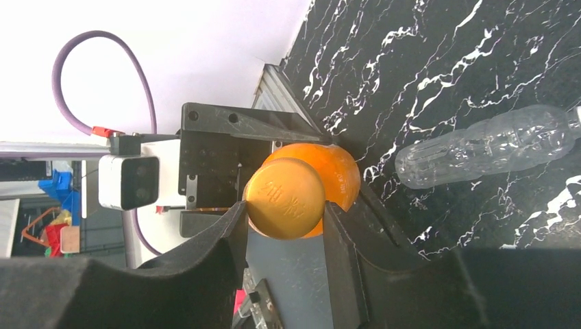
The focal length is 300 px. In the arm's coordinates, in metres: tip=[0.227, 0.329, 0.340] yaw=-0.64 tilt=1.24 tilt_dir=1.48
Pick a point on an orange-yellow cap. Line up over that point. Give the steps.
Orange-yellow cap: at (285, 190)
Spot straight below the gripper: (287, 205)
Error right in the picture ≈ 0.008 m
Error up in the picture ≈ 0.007 m
Picture right, in the arm's axes = (cos(yaw), sin(yaw)) = (cos(-0.64), sin(-0.64)) = (0.802, -0.597)
Picture up, in the arm's axes = (-sin(yaw), cos(yaw)) = (0.597, 0.802)
Move = error right × picture right + error up × picture up = 0.008 × (0.802, -0.597) + 0.007 × (0.597, 0.802) = (0.011, 0.001) m
Target = tip + move = (0.227, 0.329) + (0.011, 0.001) = (0.238, 0.330) m
Length of the move = √(0.011² + 0.001²) = 0.011 m
Lined up already (within 0.02 m)? 0.011 < 0.02, so yes
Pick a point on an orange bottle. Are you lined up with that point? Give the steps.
Orange bottle: at (307, 175)
Spot straight below the gripper: (287, 205)
Error right in the picture ≈ 0.016 m
Error up in the picture ≈ 0.014 m
Picture right, in the arm's axes = (cos(yaw), sin(yaw)) = (cos(-0.64), sin(-0.64)) = (0.802, -0.597)
Picture up, in the arm's axes = (-sin(yaw), cos(yaw)) = (0.597, 0.802)
Move = error right × picture right + error up × picture up = 0.016 × (0.802, -0.597) + 0.014 × (0.597, 0.802) = (0.021, 0.002) m
Target = tip + move = (0.227, 0.329) + (0.021, 0.002) = (0.248, 0.331) m
Length of the move = √(0.021² + 0.002²) = 0.021 m
Lined up (within 0.02 m)? 0.021 ≥ 0.02, so no
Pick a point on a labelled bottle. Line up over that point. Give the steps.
Labelled bottle: at (515, 140)
Spot straight below the gripper: (287, 205)
Error right in the picture ≈ 0.012 m
Error up in the picture ≈ 0.054 m
Picture right, in the arm's axes = (cos(yaw), sin(yaw)) = (cos(-0.64), sin(-0.64)) = (0.802, -0.597)
Picture up, in the arm's axes = (-sin(yaw), cos(yaw)) = (0.597, 0.802)
Move = error right × picture right + error up × picture up = 0.012 × (0.802, -0.597) + 0.054 × (0.597, 0.802) = (0.042, 0.036) m
Target = tip + move = (0.227, 0.329) + (0.042, 0.036) = (0.269, 0.365) m
Length of the move = √(0.042² + 0.036²) = 0.055 m
Lined up already (within 0.02 m)? 0.055 ≥ 0.02, so no
